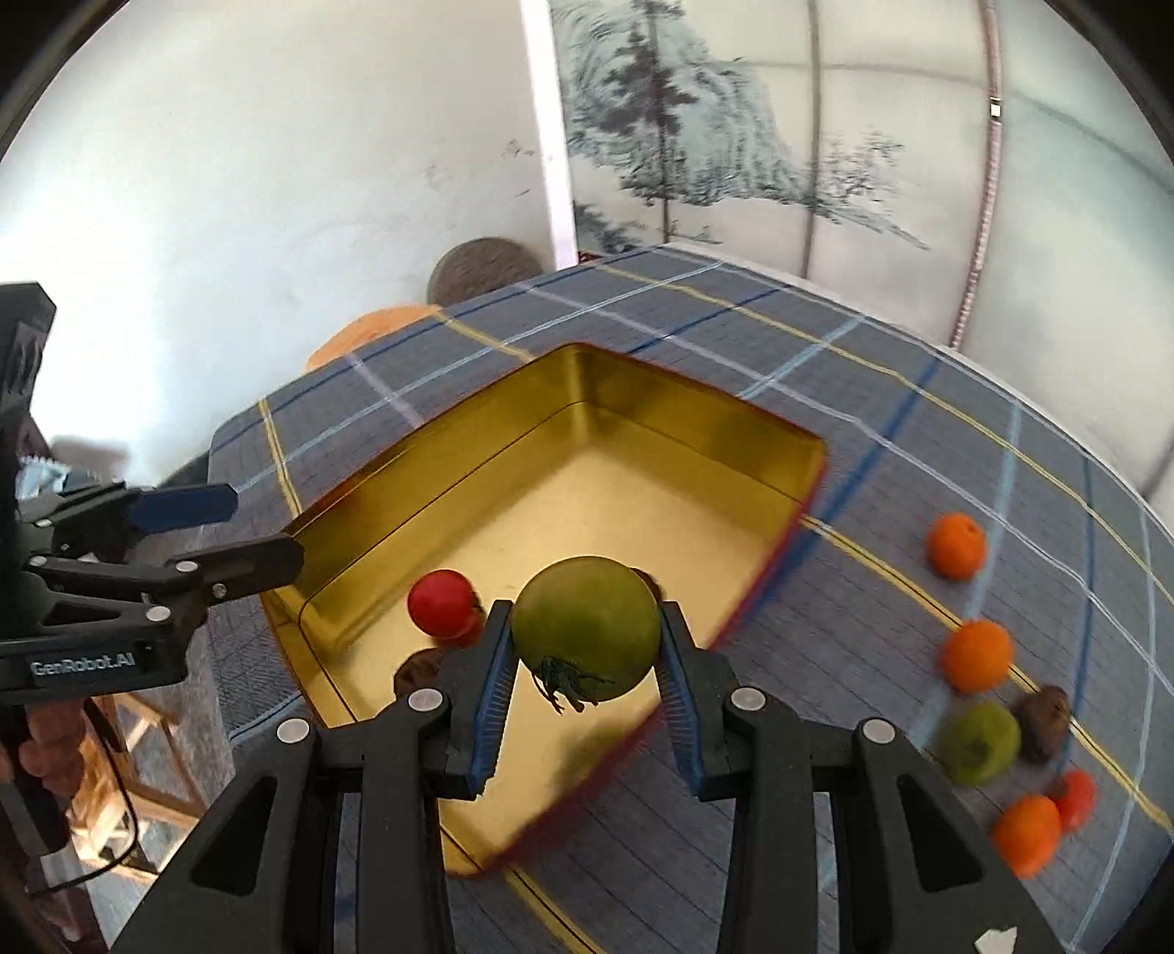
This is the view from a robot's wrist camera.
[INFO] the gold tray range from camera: 281 mm.
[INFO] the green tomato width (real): 36 mm.
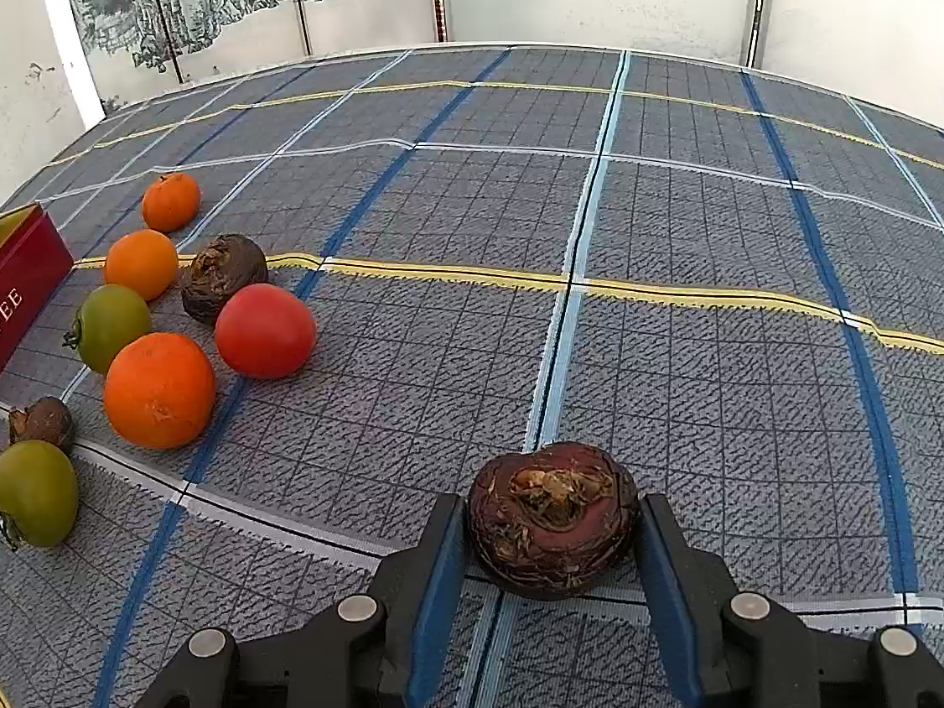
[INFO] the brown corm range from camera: 103 mm.
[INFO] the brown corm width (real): 38 mm.
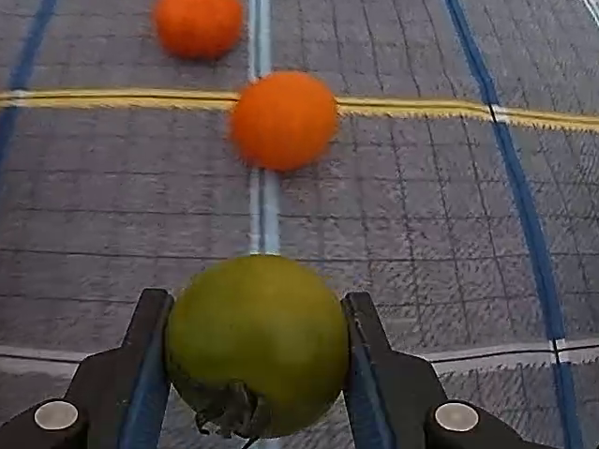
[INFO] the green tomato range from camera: 92 mm.
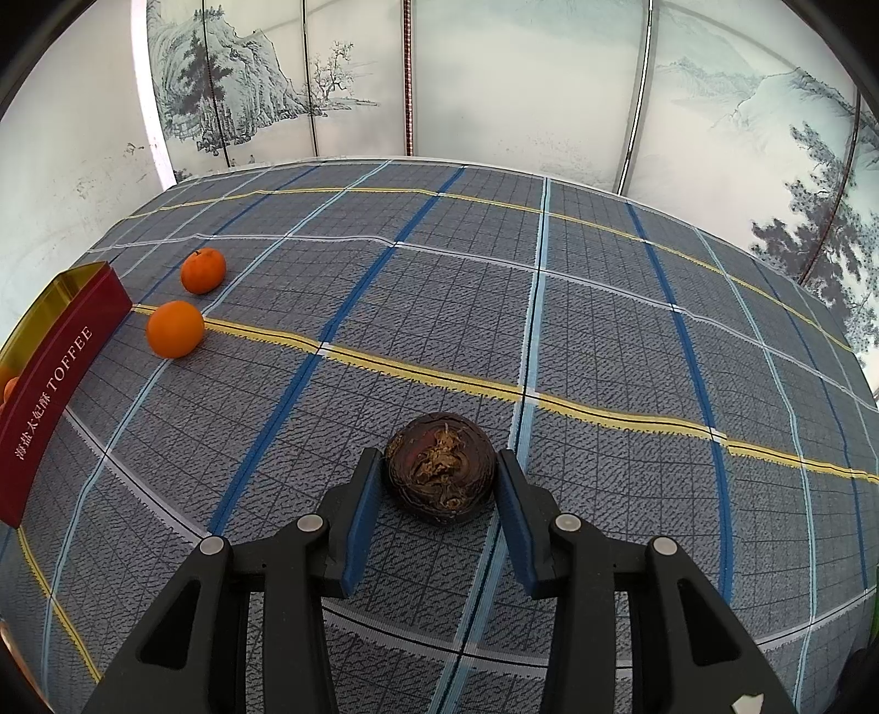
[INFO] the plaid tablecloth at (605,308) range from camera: 189 mm.
